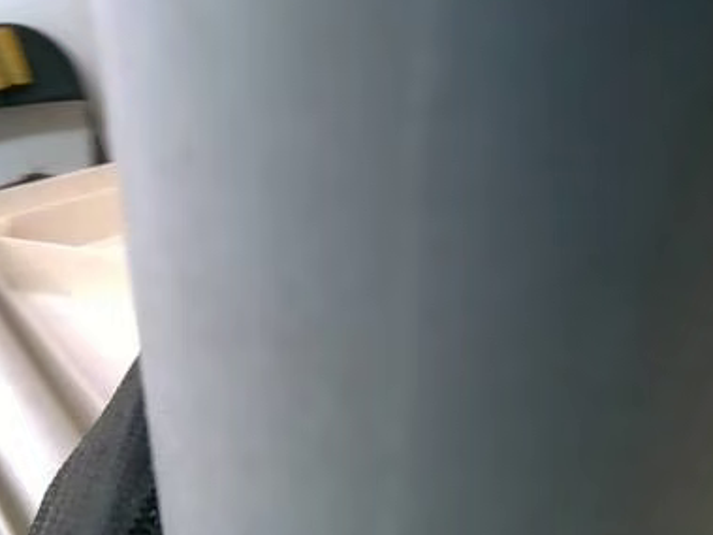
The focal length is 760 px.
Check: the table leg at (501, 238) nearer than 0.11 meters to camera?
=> Yep.
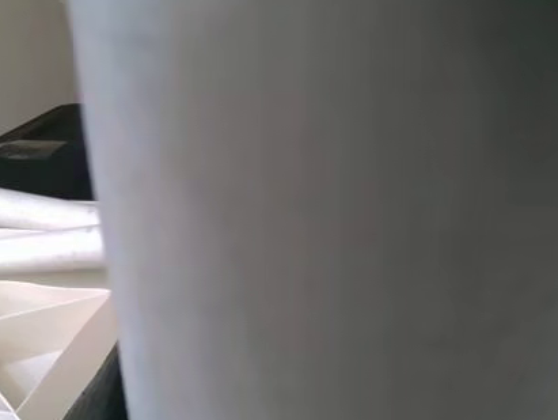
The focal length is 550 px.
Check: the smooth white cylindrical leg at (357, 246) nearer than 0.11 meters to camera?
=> Yep.
